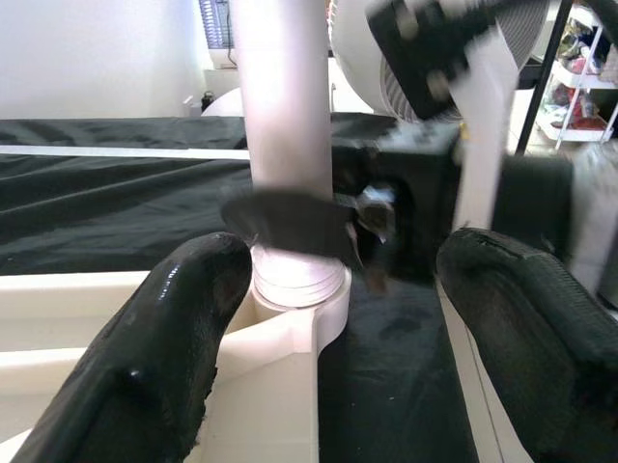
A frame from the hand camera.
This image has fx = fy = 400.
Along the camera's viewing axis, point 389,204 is 13 cm out.
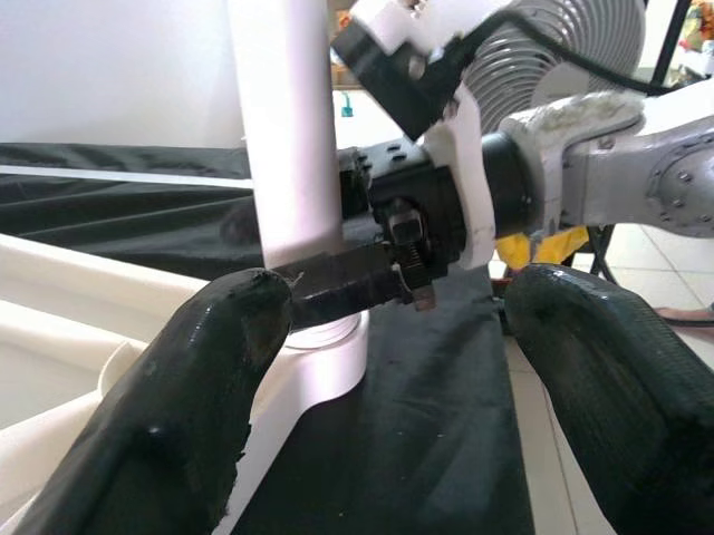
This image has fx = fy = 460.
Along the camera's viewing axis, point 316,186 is 18 cm out.
